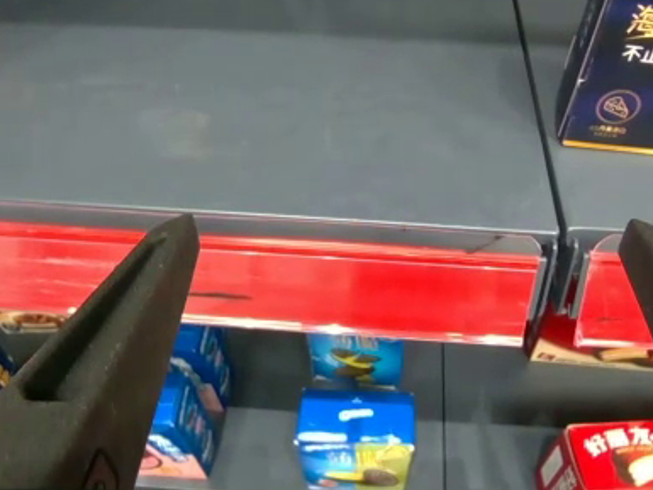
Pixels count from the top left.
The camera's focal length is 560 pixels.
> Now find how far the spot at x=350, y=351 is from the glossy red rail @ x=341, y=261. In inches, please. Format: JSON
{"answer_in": 14.6}
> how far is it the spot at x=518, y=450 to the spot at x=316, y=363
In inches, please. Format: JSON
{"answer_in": 9.3}
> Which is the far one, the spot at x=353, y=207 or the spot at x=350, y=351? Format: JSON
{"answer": "spot at x=350, y=351"}
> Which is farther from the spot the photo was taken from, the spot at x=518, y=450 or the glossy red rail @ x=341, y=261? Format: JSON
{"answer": "spot at x=518, y=450"}
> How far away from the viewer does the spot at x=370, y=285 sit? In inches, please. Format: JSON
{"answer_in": 8.9}
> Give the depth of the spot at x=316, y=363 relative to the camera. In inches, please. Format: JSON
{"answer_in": 24.0}
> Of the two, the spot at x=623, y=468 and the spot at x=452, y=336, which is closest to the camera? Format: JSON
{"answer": "spot at x=452, y=336"}
